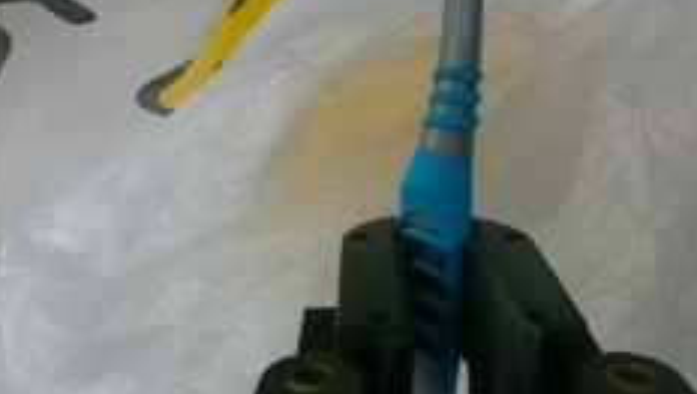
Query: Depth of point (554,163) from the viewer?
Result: 0.199 m
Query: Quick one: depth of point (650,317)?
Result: 0.163 m
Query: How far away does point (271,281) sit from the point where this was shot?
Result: 0.220 m
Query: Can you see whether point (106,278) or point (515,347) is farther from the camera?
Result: point (106,278)
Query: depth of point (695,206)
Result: 0.174 m
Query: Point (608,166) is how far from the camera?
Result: 0.191 m
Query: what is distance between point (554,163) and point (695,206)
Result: 0.042 m
